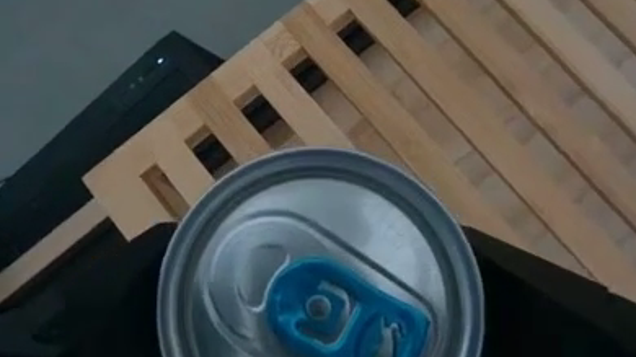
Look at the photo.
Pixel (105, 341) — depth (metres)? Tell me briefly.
Roughly 0.065m.

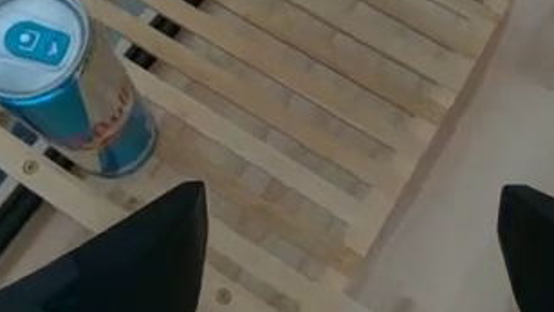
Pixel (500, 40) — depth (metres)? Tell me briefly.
Roughly 0.560m.

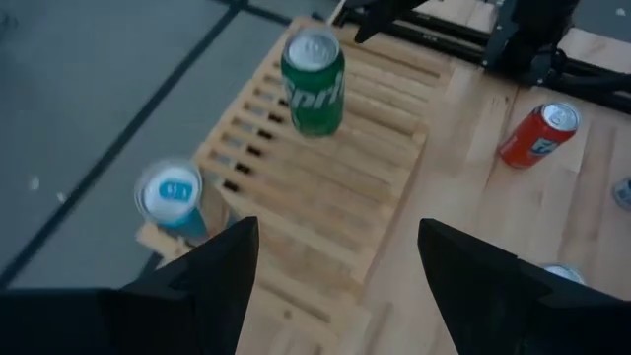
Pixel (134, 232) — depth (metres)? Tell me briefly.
Roughly 1.380m.

